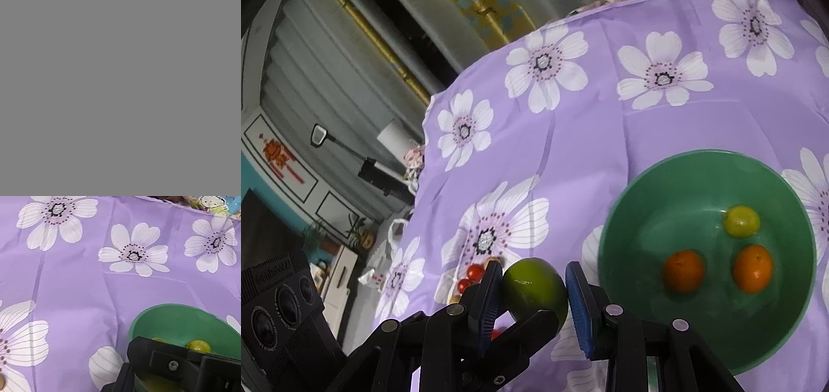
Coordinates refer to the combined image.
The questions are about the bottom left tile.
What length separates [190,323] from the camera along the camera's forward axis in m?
0.316

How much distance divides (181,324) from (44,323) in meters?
0.234

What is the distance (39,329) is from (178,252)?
54.6 centimetres

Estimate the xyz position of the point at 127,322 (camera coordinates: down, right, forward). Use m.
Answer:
(0.053, 0.013, 0.354)

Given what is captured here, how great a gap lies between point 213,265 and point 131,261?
32.4 cm

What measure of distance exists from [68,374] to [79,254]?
383 mm

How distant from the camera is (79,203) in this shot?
1.779 ft

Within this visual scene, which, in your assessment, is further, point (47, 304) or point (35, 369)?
point (47, 304)

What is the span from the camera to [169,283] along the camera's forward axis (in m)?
0.520

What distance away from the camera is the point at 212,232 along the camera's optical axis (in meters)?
0.609

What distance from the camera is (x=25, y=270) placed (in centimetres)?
44.1

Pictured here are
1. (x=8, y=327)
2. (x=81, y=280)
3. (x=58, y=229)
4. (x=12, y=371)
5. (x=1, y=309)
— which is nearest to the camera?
(x=12, y=371)

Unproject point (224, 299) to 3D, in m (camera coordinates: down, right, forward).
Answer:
(0.012, 0.329, 0.541)

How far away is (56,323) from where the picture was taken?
0.983 feet

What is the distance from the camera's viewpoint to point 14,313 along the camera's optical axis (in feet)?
0.962

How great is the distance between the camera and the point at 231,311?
19.40 inches

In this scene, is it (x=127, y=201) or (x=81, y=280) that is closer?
(x=81, y=280)
